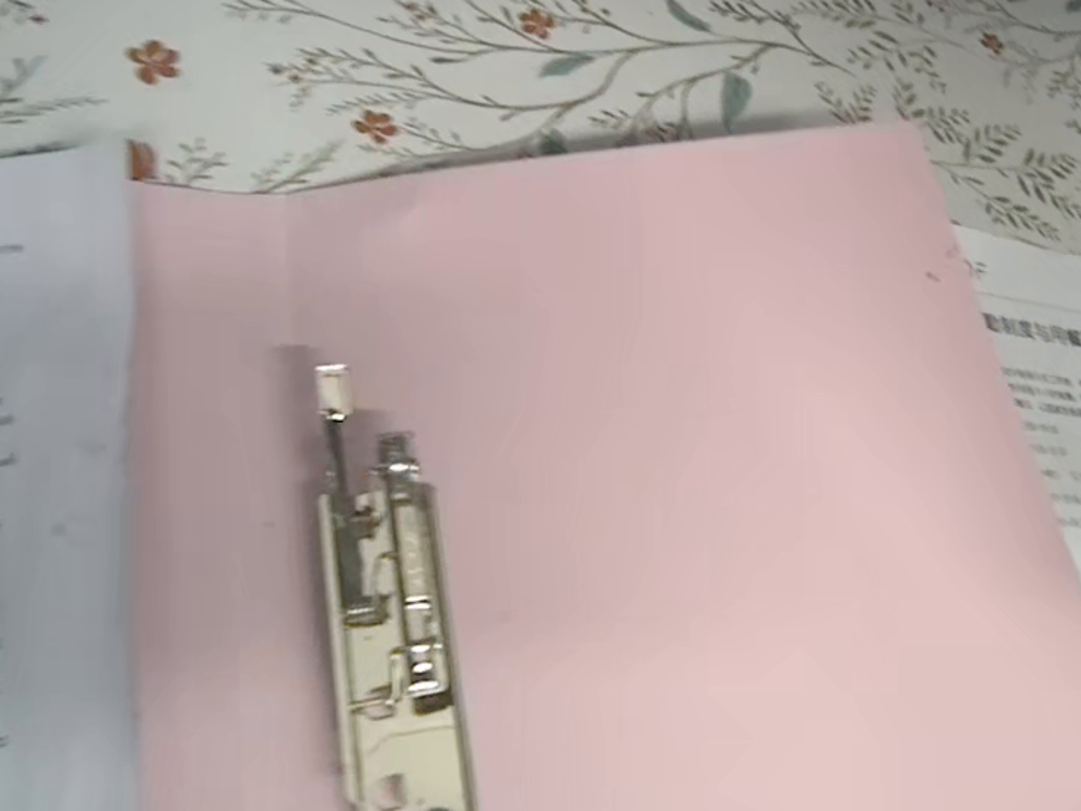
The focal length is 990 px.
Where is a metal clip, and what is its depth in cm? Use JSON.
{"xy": [383, 568], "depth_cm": 28.3}
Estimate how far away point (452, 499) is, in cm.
29.9
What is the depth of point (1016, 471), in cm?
34.1
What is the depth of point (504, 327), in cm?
32.5
